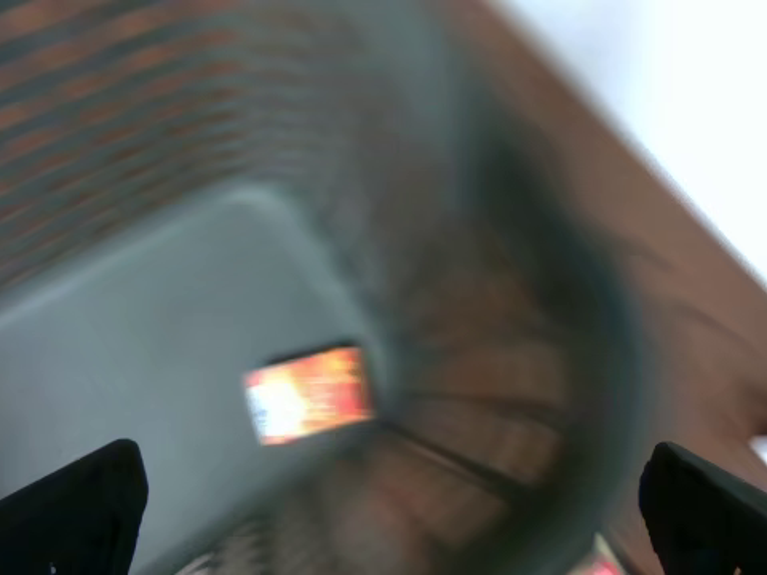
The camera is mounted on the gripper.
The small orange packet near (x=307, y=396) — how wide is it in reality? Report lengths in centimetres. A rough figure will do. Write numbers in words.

six centimetres

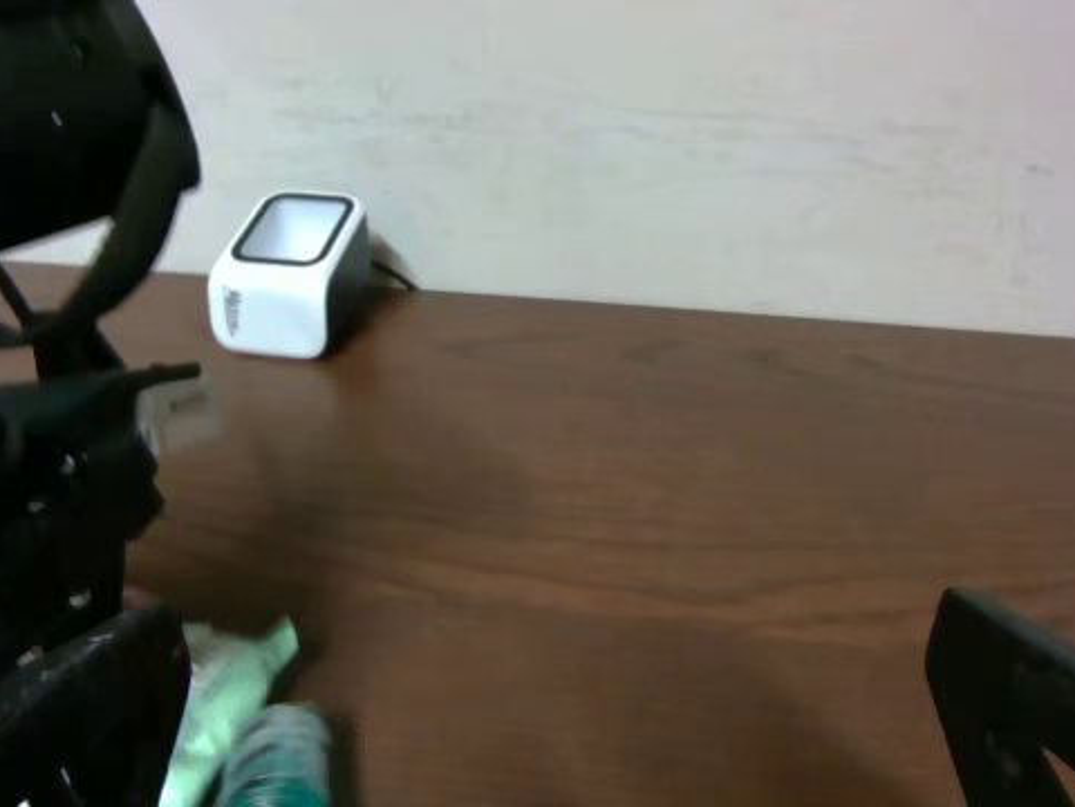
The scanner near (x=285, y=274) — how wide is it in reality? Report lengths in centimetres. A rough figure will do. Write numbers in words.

eleven centimetres

